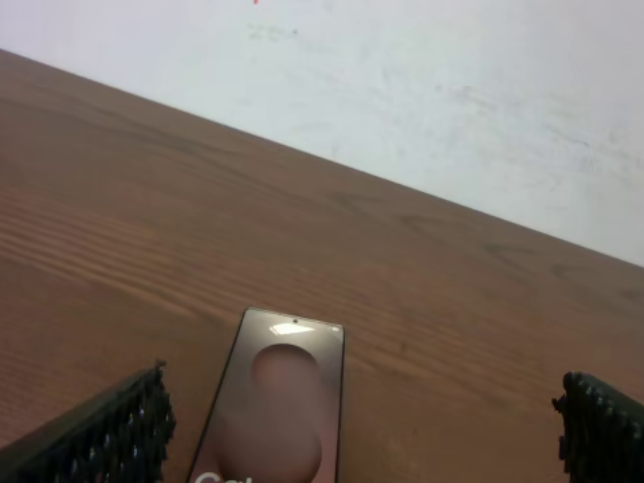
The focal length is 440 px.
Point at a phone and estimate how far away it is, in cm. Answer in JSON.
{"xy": [269, 443], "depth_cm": 24.6}
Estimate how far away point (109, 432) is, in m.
0.07
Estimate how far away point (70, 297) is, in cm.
28.7
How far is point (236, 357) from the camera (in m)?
0.29
